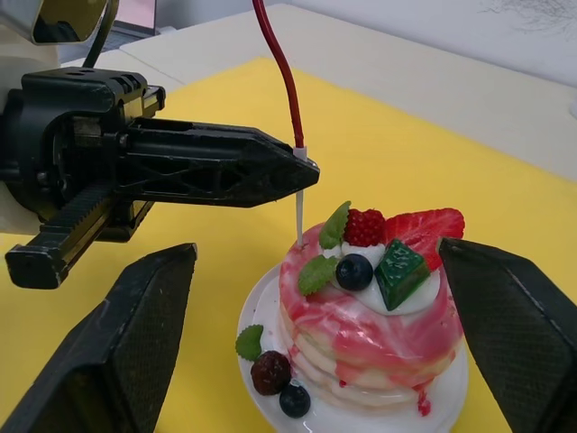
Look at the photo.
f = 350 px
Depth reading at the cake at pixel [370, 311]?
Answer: 13.6 cm
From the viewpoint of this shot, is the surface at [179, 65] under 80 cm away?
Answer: yes
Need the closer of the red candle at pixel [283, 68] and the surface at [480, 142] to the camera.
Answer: the red candle at pixel [283, 68]
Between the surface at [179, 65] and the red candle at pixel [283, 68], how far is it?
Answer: 46.2 cm
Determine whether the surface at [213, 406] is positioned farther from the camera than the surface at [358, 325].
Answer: yes
